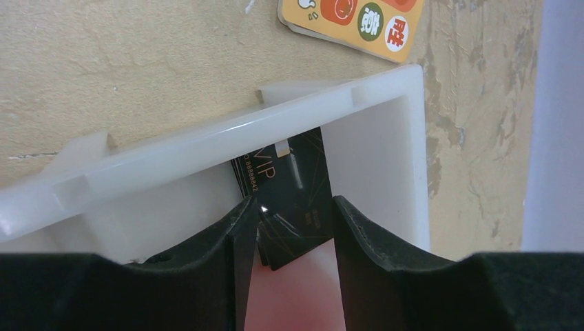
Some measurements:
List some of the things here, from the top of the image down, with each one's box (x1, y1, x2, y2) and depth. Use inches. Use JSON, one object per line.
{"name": "white plastic bin", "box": [521, 0, 584, 252], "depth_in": 15.7}
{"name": "orange card", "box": [280, 0, 424, 62], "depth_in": 7.6}
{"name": "white plastic bin", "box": [0, 66, 430, 330], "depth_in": 5.9}
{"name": "black VIP card", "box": [232, 128, 333, 270], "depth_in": 7.1}

